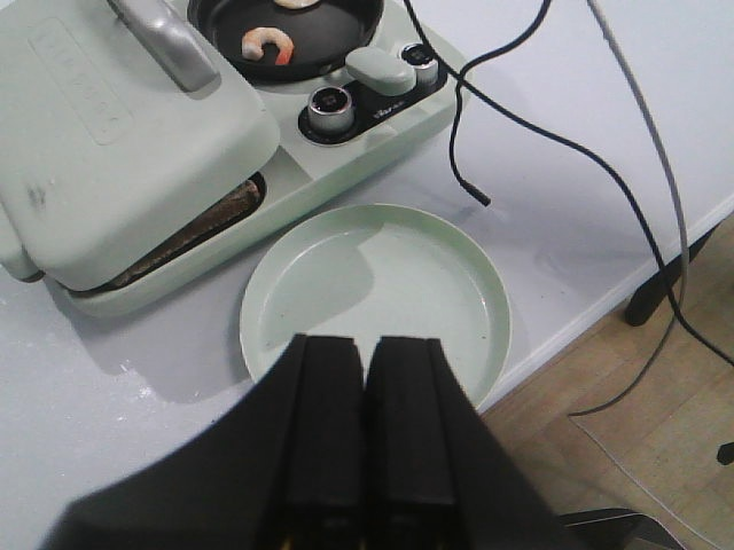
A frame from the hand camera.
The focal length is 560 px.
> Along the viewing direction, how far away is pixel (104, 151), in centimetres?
33.7 cm or so.
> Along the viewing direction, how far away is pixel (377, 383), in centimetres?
9.7 cm or so.
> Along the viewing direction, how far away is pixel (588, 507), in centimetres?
106.0 cm or so.
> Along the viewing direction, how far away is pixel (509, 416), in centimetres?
115.0 cm or so.
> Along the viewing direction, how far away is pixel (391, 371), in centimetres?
9.8 cm or so.
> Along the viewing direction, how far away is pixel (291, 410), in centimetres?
8.5 cm or so.
